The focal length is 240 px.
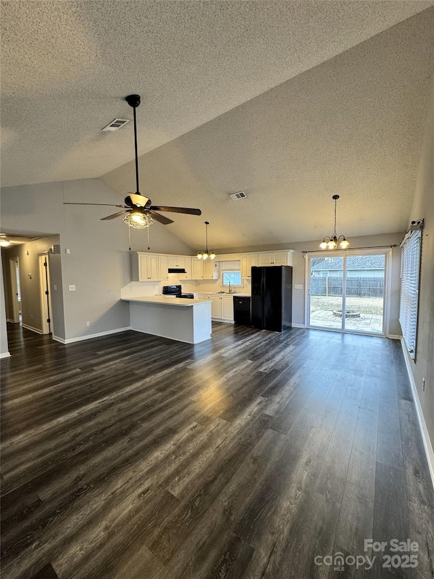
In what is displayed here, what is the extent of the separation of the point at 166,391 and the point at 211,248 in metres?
6.10

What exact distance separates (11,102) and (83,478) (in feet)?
10.2

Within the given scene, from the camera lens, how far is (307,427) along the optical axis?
7.90ft

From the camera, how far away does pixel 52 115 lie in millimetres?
2291

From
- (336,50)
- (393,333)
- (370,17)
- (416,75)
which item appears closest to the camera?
(370,17)

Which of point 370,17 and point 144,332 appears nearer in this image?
point 370,17

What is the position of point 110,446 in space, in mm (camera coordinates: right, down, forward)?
(-989, 1450, 2184)

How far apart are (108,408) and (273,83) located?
12.9ft

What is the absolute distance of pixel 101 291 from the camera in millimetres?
6074

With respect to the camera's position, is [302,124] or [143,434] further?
[302,124]

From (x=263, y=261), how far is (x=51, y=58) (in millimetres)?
6163

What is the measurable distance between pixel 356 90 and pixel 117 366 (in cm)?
503

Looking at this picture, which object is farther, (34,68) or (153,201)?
(153,201)

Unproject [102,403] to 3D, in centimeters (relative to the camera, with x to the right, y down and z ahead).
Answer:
(-141, 140, 290)

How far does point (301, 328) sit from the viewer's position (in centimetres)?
679

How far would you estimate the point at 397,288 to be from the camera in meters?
5.57

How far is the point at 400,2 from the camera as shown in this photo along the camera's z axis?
59.1 inches

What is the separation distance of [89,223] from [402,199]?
6.72 metres

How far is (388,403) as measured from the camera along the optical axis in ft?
9.24

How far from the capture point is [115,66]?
5.90 feet

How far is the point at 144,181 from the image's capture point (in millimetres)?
5488

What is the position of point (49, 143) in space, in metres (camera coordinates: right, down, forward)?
(-2.03, -1.76, 2.85)

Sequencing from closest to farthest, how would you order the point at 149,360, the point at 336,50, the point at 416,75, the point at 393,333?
the point at 336,50, the point at 416,75, the point at 149,360, the point at 393,333
